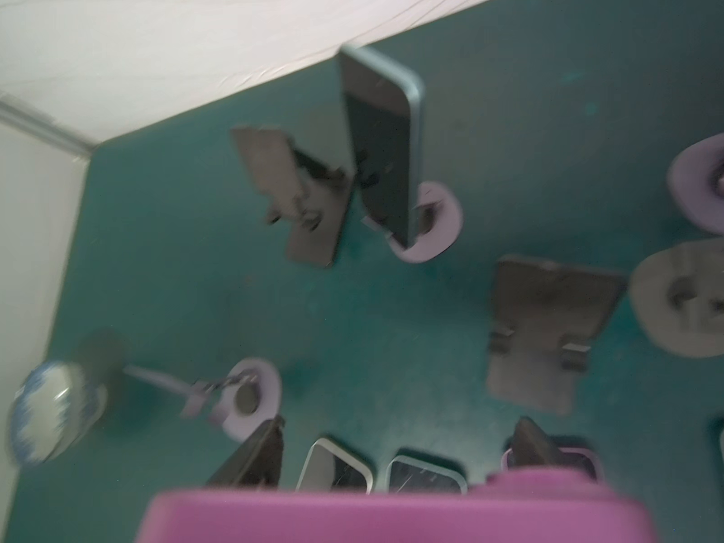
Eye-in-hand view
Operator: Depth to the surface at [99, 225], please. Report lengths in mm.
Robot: 599
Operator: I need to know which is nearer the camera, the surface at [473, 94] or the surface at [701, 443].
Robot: surface at [701, 443]
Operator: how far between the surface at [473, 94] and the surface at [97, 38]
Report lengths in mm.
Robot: 520
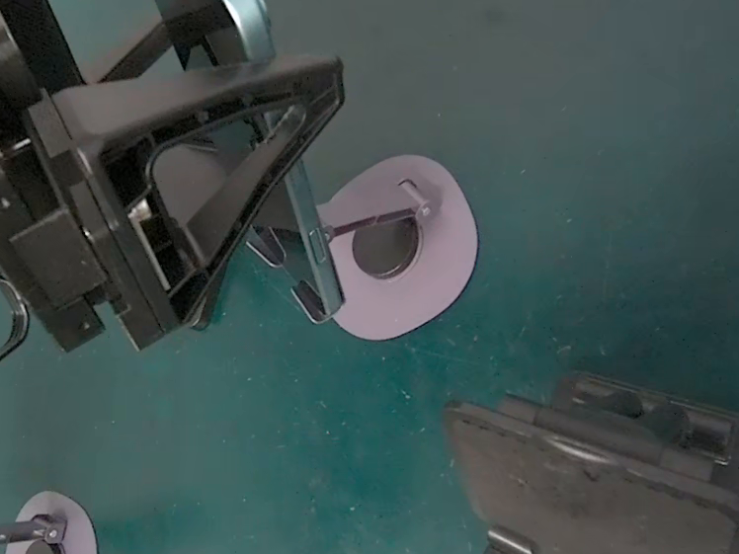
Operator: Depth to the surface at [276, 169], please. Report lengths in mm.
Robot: 185
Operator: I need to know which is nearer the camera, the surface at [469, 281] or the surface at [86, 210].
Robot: surface at [86, 210]
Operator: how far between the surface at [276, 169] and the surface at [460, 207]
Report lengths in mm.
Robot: 149
